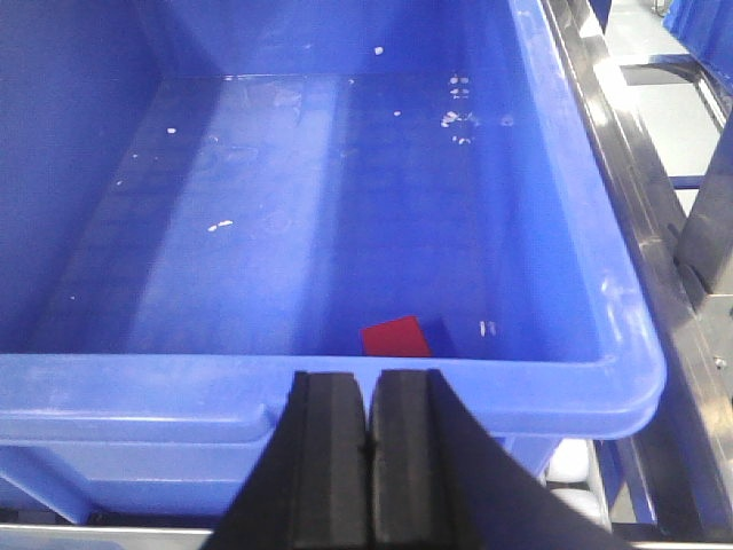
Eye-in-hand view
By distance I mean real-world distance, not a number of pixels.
[request] Based on this photo, what's the distance between the spot at pixel [528, 97] and the spot at pixel [25, 327]?
[reply] ~35.1 cm
[request] Say the depth of the spot at pixel [431, 218].
[reply] About 44.5 cm from the camera.
[request] Where in the image can you see a red block?
[reply] [395, 337]
